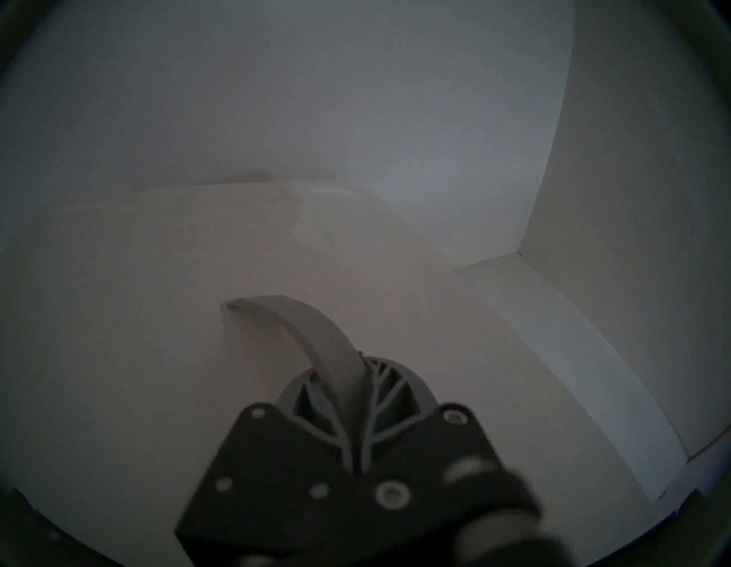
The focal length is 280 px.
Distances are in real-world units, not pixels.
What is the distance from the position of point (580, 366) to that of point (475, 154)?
0.37m

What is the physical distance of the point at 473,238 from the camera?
534mm

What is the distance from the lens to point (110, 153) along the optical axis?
0.27 metres

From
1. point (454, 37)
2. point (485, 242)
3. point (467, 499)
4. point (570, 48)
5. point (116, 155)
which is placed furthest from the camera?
point (485, 242)

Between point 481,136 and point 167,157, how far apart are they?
428 millimetres

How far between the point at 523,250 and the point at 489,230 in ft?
0.39

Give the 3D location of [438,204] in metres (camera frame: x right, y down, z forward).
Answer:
(0.129, -0.126, 0.458)

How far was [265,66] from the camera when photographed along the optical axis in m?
0.27

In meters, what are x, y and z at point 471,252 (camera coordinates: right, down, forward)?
(0.225, -0.055, 0.558)

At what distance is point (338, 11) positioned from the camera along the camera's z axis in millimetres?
249

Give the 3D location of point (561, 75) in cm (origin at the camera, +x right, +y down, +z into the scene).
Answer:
(31.4, -32.0, 35.4)

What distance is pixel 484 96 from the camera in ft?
1.17

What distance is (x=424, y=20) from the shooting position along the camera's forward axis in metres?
0.27

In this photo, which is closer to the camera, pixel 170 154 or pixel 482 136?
pixel 170 154

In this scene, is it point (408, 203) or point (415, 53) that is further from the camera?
point (408, 203)

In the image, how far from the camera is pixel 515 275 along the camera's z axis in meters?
0.55

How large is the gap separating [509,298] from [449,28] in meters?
0.44

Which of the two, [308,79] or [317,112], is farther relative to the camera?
[317,112]

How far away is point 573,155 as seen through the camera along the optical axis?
406mm

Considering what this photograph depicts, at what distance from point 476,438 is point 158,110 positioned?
1.279 feet

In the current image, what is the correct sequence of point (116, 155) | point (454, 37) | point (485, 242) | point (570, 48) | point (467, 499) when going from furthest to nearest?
1. point (485, 242)
2. point (570, 48)
3. point (454, 37)
4. point (116, 155)
5. point (467, 499)

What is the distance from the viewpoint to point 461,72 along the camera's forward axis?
1.069 feet

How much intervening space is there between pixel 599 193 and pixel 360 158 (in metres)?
0.38
